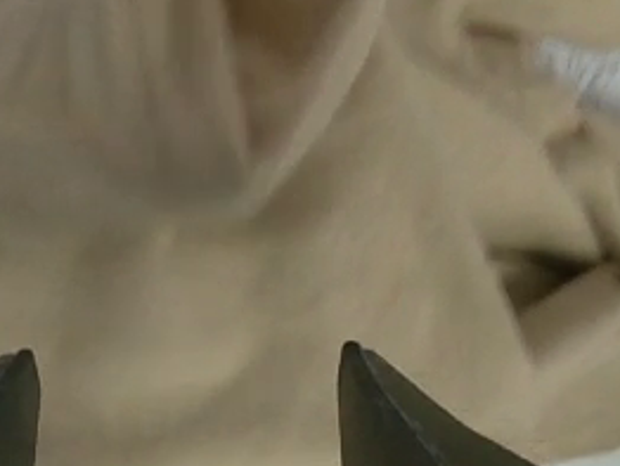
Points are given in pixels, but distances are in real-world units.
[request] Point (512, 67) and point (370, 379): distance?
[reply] 0.143 m
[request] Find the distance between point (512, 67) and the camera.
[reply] 0.253 m
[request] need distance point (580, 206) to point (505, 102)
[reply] 0.041 m
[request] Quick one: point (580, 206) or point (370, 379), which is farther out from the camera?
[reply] point (580, 206)
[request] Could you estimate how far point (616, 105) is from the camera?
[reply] 0.304 m
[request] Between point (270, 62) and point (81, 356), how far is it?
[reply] 0.076 m
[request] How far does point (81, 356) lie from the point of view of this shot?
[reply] 0.196 m
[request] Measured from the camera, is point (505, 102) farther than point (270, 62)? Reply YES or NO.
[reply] YES
